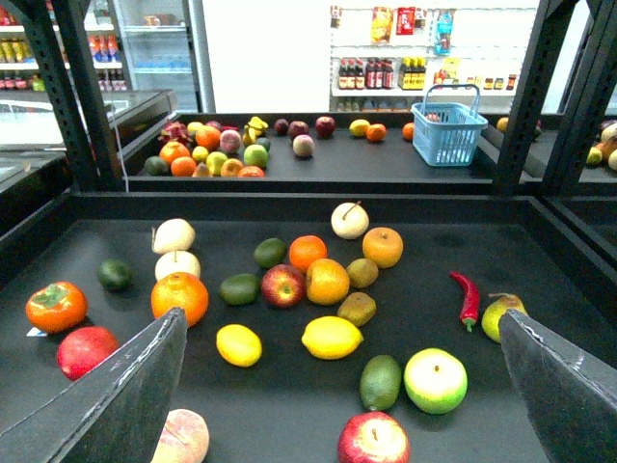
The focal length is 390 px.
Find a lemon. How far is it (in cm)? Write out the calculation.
Pixel: (331, 338)
Edge pixels: (313, 355), (347, 320)
Apparent size = √((347 − 313)² + (355 − 320)²) = 49 px
Actual size ≈ 7.7 cm
Depth = focal length × actual size ÷ apparent size = 390 × 7.7 ÷ 49 = 61.3 cm
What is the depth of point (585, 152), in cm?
96.0
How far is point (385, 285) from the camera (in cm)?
78.7
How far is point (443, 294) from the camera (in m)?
0.76
